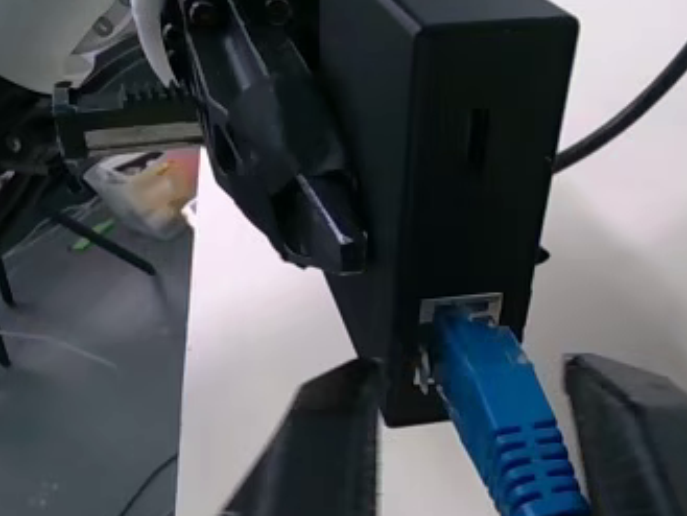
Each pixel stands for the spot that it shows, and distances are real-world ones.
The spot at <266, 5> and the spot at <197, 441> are 222 millimeters apart.
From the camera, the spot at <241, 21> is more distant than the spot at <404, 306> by 33 millimeters.
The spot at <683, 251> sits 276 millimeters from the camera.
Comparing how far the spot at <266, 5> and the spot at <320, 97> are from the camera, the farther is the spot at <266, 5>.
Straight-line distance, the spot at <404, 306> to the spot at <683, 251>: 199 millimeters.
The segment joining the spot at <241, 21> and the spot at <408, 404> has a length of 71 millimeters.
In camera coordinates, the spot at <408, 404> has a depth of 119 millimeters.
